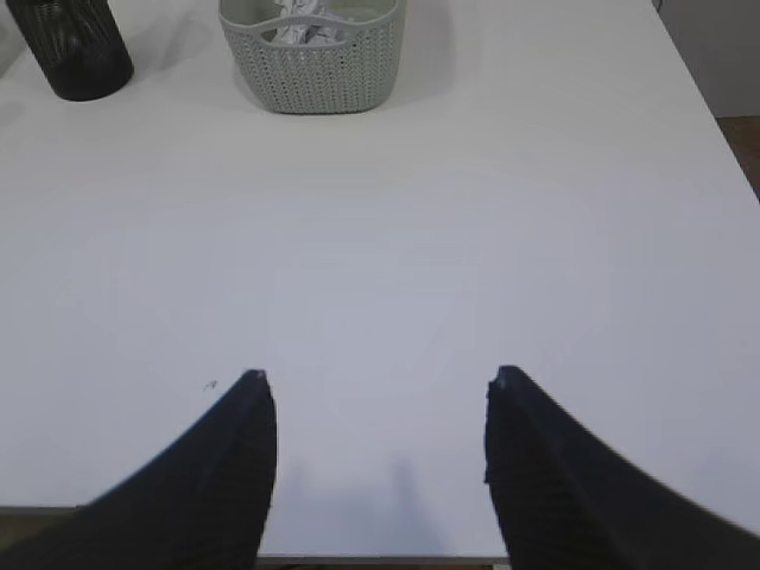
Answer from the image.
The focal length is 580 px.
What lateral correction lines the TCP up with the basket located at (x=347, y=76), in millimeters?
Measured left/right from the fingertips, the basket located at (x=347, y=76) sits 17 millimeters to the left.
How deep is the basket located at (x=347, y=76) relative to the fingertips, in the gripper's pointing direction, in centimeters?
Depth-wise, along the approach, the basket located at (x=347, y=76) lies in front of the fingers by 41.3 centimeters.
